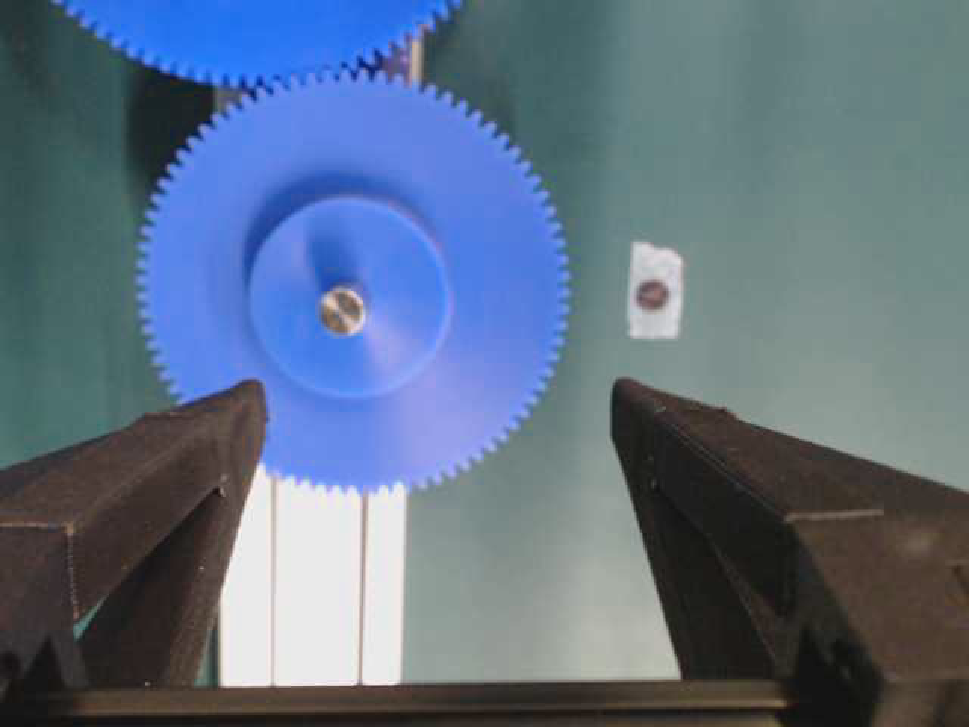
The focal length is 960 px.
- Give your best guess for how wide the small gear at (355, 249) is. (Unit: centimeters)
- approximately 12.3 centimeters
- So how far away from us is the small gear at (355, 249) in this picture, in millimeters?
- approximately 266 millimeters
